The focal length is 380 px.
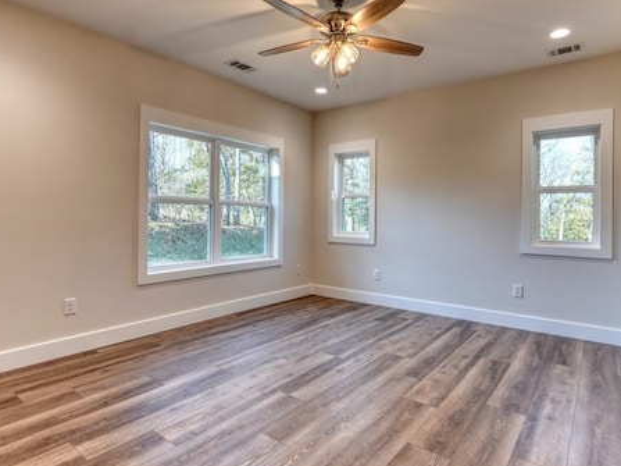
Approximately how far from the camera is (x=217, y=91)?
4167 mm

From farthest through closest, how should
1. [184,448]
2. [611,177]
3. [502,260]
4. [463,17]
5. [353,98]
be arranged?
[353,98] → [502,260] → [611,177] → [463,17] → [184,448]

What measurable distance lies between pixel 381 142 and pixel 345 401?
10.9ft

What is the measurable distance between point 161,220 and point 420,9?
2963mm

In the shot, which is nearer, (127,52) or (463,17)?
(463,17)

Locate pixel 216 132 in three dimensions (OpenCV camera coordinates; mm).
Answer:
(-1021, -1094, 4157)

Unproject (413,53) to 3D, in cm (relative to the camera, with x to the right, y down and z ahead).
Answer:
(73, -127, 264)

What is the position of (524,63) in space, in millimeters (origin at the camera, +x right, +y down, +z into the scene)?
(2079, -1650, 3611)

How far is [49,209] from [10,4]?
58.3 inches

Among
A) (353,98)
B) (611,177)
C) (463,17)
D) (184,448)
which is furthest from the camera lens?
(353,98)

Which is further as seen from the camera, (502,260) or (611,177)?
(502,260)

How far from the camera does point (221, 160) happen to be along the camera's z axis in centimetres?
442

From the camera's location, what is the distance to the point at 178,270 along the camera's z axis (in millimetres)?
3941

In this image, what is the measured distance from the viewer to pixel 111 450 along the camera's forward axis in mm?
1939

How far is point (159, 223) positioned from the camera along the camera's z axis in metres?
3.86

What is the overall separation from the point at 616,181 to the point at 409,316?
2383 mm

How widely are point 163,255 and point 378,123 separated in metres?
3.02

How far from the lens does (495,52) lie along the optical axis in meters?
3.37

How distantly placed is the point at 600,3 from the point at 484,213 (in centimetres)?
208

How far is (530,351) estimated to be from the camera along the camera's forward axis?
3308 millimetres

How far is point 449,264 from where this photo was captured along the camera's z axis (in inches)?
171

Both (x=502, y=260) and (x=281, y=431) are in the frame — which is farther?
(x=502, y=260)

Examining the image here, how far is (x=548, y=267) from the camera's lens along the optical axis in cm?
377
